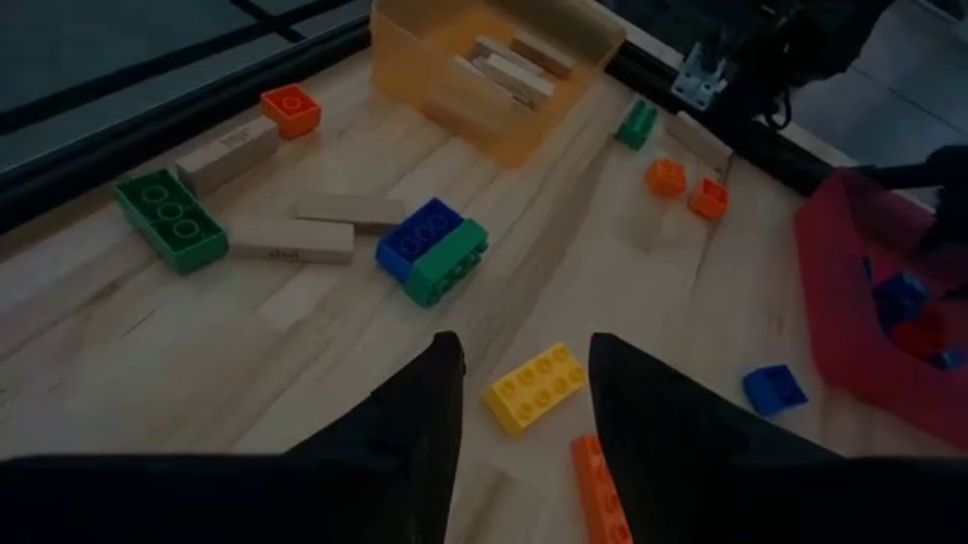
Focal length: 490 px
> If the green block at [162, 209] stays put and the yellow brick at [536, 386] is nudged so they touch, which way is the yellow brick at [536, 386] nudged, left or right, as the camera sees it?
Left
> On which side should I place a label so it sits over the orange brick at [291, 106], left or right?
Left
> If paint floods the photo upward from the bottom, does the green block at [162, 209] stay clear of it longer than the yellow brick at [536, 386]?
Yes
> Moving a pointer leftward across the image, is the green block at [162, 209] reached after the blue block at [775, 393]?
Yes
